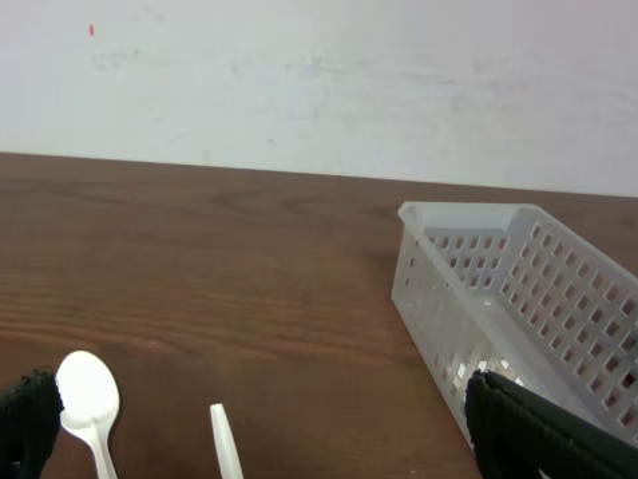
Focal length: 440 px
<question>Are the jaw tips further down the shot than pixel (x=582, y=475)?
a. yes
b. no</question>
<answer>b</answer>
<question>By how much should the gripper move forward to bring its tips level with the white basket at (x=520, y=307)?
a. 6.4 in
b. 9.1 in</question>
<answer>b</answer>
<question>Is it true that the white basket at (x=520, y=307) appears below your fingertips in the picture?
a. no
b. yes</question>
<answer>a</answer>
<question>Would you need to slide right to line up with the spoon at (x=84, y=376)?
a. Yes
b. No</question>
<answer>b</answer>
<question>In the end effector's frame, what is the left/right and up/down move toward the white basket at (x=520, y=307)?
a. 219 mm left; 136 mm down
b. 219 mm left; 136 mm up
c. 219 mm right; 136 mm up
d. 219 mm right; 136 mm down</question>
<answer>d</answer>
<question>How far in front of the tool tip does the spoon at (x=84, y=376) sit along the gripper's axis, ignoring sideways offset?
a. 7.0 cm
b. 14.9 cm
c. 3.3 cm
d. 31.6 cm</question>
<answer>b</answer>
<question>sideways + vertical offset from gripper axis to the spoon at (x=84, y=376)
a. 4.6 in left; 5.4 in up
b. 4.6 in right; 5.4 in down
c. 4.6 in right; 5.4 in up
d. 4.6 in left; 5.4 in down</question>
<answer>d</answer>
